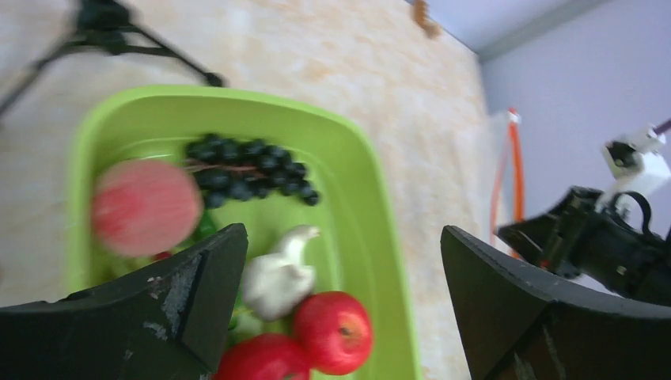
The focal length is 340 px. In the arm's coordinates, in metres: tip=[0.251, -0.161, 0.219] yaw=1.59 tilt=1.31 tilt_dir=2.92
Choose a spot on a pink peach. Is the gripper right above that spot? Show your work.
Pink peach: pixel (145, 207)
Where the gripper would land: (183, 273)
Error right in the image ~ -0.052 m
Error up in the image ~ 0.031 m
Image right, in the arm's axes = (cos(yaw), sin(yaw)) = (cos(1.59), sin(1.59)) = (-0.019, 1.000)
Image up, in the arm's axes = (-sin(yaw), cos(yaw)) = (-1.000, -0.019)
Move = error right * image right + error up * image up = -0.052 * (-0.019, 1.000) + 0.031 * (-1.000, -0.019) = (-0.030, -0.053) m
Target = tip + move = (0.251, -0.161) + (-0.030, -0.053) = (0.221, -0.214) m
Distance to move = sqrt((-0.030)**2 + (-0.053)**2) = 0.061 m
Lined up (within 0.02 m)? 0.061 >= 0.02, so no
